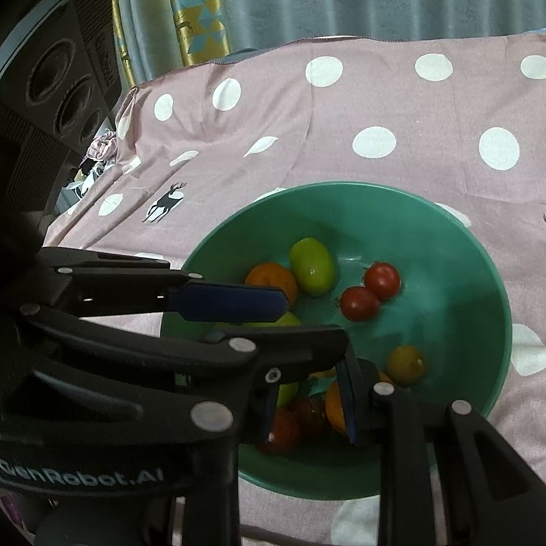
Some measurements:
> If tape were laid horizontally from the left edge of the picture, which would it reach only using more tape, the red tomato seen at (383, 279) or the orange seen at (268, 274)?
The red tomato
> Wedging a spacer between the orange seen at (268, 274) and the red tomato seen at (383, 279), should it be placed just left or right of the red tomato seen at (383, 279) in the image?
Left
